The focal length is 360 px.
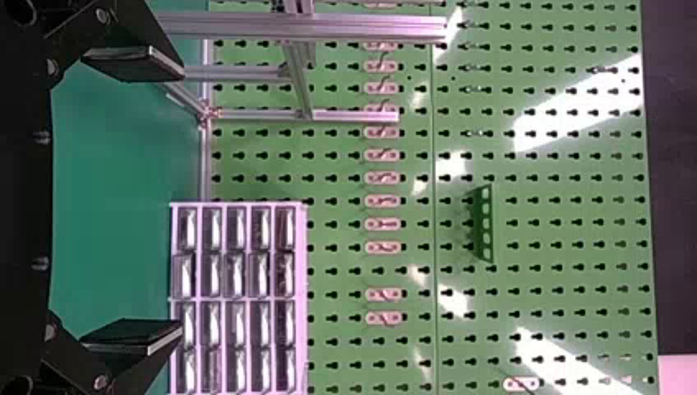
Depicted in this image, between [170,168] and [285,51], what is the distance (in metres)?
0.317

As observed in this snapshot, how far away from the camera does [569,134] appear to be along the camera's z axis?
0.800 meters

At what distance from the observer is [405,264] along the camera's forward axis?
0.764 metres

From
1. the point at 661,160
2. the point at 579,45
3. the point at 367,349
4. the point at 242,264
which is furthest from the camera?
the point at 661,160

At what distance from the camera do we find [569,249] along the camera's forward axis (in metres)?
0.782

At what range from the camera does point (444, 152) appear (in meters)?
0.783

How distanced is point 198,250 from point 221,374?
211 millimetres

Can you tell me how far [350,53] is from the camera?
0.786 m

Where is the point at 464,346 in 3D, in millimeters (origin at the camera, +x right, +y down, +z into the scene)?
(246, 314, 762)

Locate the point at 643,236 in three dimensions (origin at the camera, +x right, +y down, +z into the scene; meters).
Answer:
(0.660, 0.079, 0.789)

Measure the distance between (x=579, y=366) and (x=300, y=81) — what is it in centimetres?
82.4

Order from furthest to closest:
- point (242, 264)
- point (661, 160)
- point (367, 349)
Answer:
point (661, 160)
point (367, 349)
point (242, 264)

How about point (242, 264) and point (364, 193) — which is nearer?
point (242, 264)

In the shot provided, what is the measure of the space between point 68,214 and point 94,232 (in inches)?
1.93

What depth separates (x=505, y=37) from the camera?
0.802 m

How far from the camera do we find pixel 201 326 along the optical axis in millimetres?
593

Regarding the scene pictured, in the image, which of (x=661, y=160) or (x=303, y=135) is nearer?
(x=303, y=135)

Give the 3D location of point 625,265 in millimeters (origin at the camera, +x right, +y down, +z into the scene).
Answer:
(619, 146, 789)

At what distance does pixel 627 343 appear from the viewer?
0.772 m

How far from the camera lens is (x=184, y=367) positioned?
0.590 m

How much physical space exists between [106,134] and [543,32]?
34.96 inches

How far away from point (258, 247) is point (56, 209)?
0.293m
